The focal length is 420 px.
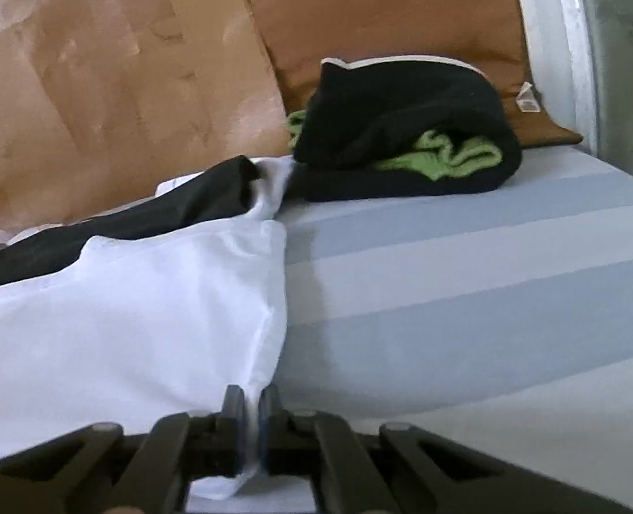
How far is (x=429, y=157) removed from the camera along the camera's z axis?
296 mm

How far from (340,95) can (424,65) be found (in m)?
0.092

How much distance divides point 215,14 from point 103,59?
0.158m

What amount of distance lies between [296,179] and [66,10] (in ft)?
1.374

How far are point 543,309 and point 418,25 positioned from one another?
425 millimetres

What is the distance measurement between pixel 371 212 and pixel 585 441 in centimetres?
20.8

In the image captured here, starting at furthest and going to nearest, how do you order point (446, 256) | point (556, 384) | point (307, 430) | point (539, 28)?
1. point (539, 28)
2. point (446, 256)
3. point (556, 384)
4. point (307, 430)

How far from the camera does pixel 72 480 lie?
56 millimetres

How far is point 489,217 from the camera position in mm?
248

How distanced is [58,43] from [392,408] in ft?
1.928

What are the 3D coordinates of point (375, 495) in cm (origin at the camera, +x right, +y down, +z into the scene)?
(1.1, 3.8, 6.2)

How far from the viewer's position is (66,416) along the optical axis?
144 millimetres

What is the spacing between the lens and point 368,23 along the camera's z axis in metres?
0.461

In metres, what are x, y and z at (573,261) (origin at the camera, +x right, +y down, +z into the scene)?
(0.130, -0.001, 0.188)

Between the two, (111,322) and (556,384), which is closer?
(556,384)

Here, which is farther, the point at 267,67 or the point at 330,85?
the point at 267,67

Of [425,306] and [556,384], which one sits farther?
[425,306]

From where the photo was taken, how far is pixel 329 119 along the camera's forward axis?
34.4cm

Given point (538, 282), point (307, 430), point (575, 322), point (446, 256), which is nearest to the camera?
point (307, 430)

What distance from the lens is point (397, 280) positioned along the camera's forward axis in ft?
0.678

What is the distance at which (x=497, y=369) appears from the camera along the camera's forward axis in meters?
0.142

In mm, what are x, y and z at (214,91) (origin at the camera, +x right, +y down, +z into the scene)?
(-120, -207, 495)

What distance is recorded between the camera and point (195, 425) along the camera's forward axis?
0.089 m
